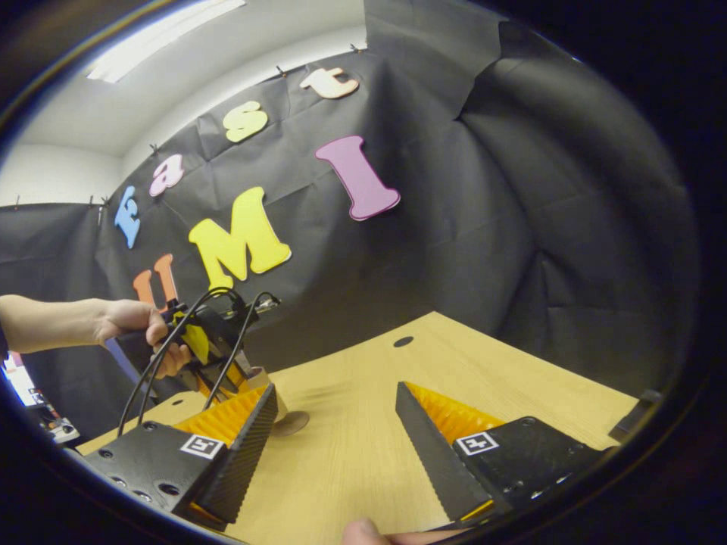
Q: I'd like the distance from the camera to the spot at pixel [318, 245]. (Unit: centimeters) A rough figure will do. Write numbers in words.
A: Sixty-six centimetres
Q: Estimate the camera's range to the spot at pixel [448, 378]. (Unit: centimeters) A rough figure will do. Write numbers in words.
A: Thirty-two centimetres
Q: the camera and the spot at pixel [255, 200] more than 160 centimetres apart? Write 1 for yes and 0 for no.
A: 0
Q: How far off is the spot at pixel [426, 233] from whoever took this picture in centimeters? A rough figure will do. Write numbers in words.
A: Sixty-four centimetres
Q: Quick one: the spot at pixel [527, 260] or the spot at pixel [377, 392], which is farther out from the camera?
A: The spot at pixel [527, 260]
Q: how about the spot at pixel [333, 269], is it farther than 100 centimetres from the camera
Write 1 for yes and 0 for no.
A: 0
